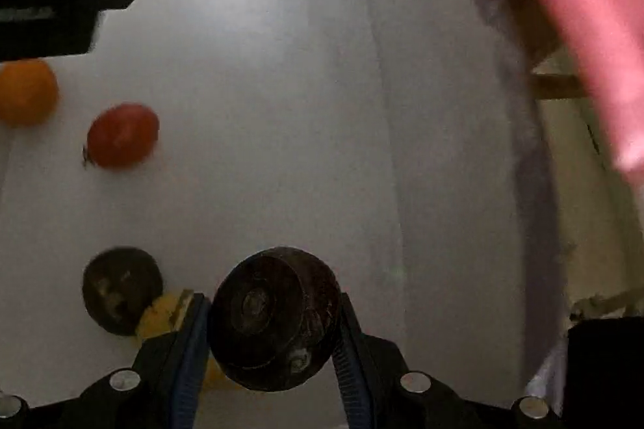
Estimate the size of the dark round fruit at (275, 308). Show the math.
Actual size: about 4.1 cm
Edge pixels: (269, 392), (280, 247)
Size in the image = sqrt((280 - 269)^2 + (392 - 247)^2) = 145 px
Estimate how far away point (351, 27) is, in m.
0.231
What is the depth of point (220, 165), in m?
0.209
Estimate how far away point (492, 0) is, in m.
0.102
